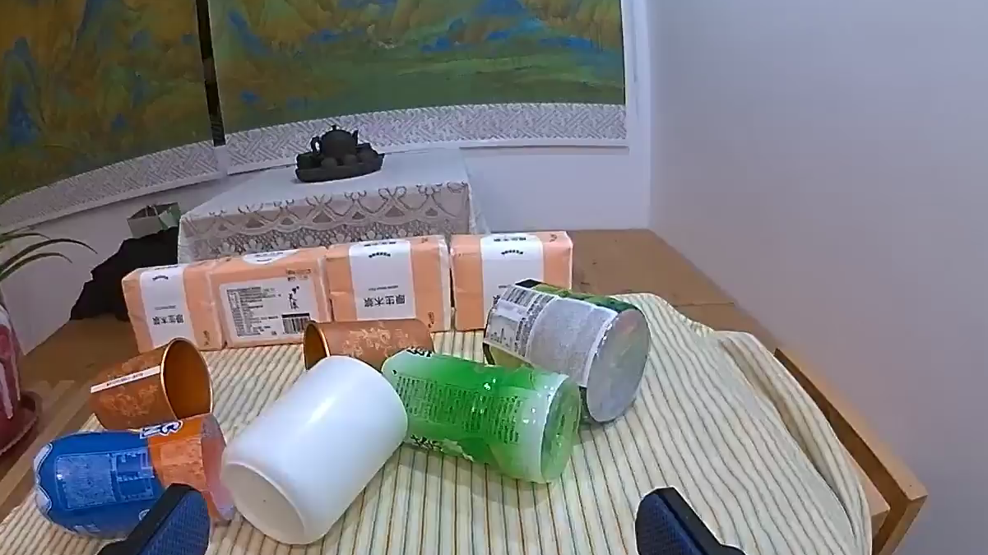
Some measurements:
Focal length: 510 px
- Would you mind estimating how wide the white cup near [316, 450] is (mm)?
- 69 millimeters
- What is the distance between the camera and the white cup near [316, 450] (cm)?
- 24.8 centimeters
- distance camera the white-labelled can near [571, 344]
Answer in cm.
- 31.0 centimeters
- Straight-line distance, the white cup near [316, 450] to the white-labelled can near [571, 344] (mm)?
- 168 millimeters
